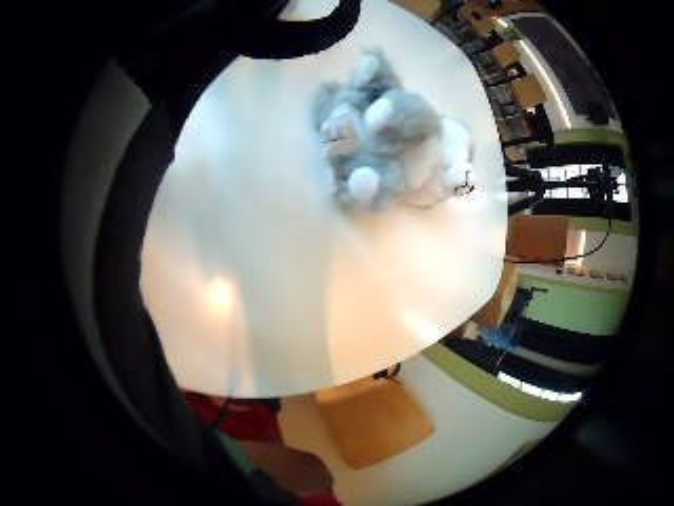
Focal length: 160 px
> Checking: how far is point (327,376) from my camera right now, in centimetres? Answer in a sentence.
The estimated depth of point (327,376) from the camera is 14.1 centimetres.
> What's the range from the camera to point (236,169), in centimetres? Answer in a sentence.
Looking through the camera, point (236,169) is about 9.5 centimetres away.
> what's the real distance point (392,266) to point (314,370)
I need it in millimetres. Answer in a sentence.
Point (392,266) and point (314,370) are 133 millimetres apart.
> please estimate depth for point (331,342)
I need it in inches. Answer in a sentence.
The z-distance from the camera to point (331,342) is 5.4 inches.
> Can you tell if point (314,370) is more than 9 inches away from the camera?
no
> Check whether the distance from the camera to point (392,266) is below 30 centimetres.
yes
